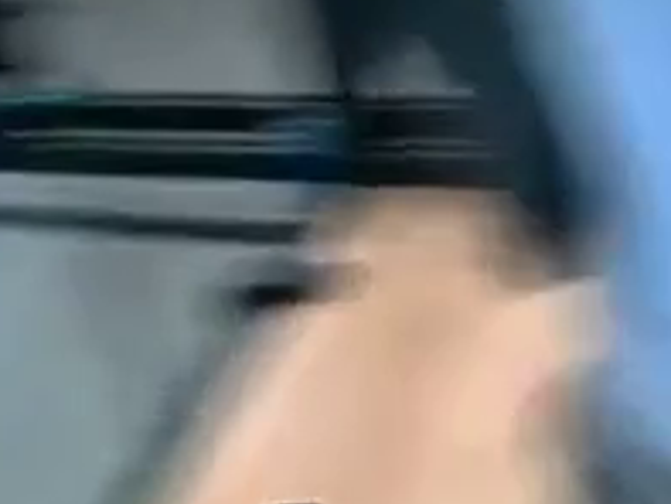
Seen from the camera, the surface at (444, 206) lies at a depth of 24.2 inches.
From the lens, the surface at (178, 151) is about 27.6 inches away.
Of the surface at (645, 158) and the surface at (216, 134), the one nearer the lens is the surface at (645, 158).
